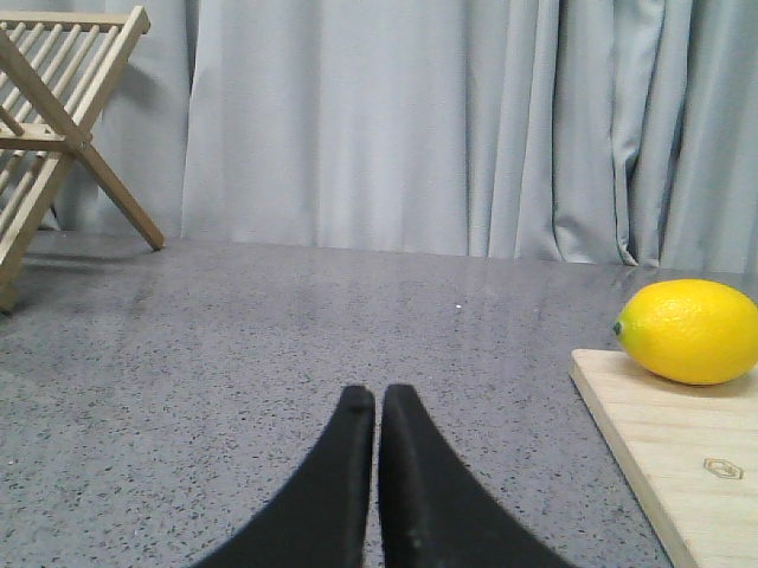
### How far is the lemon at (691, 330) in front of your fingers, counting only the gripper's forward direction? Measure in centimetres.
21 centimetres

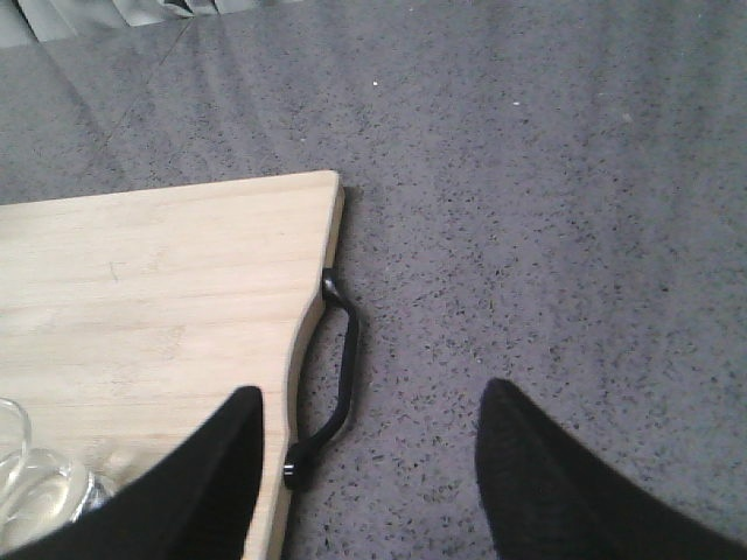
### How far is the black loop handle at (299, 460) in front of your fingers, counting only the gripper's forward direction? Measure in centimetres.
9 centimetres

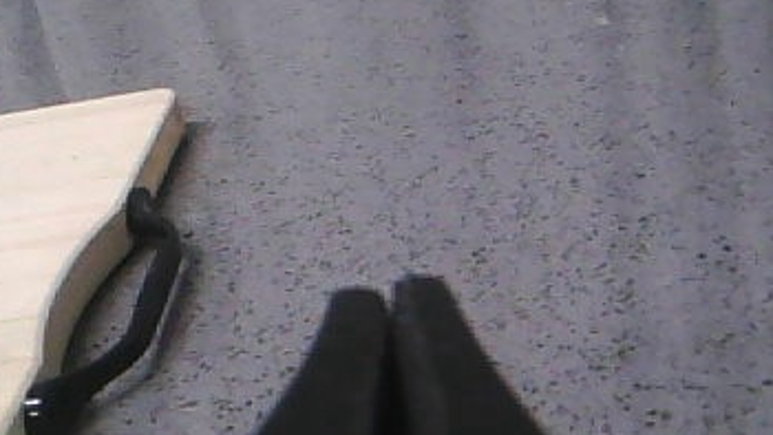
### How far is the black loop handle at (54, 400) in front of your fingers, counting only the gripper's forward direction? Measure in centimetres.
12 centimetres

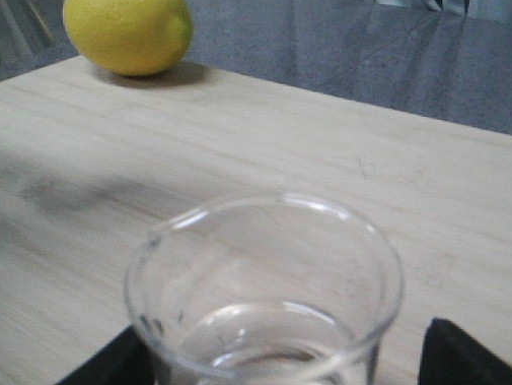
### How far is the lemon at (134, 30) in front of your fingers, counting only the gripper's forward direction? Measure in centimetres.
22 centimetres

